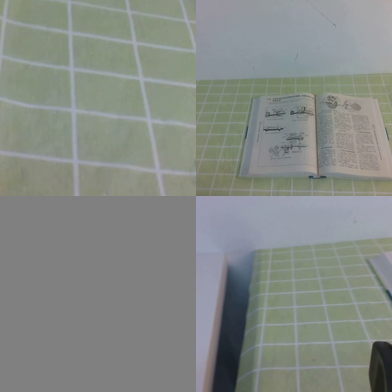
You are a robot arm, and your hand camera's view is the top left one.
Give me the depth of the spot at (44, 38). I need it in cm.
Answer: 40.4 cm
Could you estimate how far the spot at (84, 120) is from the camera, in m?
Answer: 0.357 m
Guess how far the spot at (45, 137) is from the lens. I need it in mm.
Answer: 339 mm
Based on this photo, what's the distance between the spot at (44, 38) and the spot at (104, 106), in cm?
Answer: 7.4 cm
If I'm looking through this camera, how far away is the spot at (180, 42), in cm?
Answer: 44.1 cm
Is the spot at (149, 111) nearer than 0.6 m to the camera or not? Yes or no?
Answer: yes
